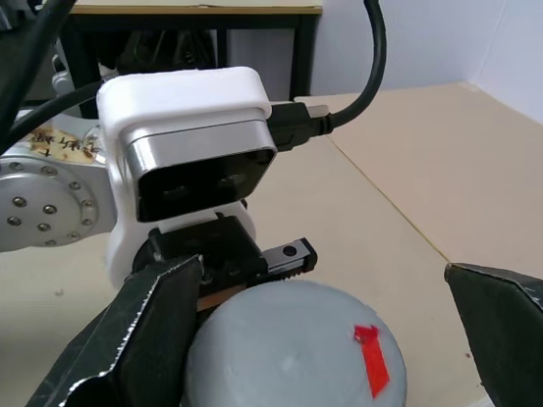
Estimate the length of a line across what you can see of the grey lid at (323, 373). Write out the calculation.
True size ≈ 4.8 cm
Edge pixels: (195, 337), (405, 397)
Size in pixels = √((405 − 195)² + (397 − 337)²) = 218 px
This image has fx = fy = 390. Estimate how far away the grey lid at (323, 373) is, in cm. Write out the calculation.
Depth = focal length × true size / size in pixels = 390 × 4.8 / 218 = 8.6 cm
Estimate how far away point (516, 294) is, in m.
0.07
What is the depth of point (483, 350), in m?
0.08
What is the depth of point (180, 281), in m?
0.08
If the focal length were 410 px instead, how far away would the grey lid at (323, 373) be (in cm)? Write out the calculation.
Depth = focal length × true size / size in pixels = 410 × 4.8 / 218 = 9.0 cm
